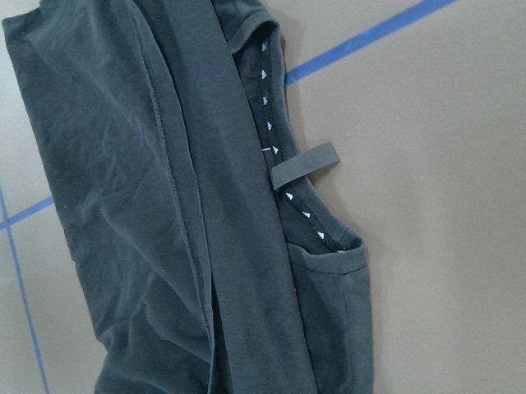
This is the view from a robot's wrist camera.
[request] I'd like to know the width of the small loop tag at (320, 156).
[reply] 1.6 cm
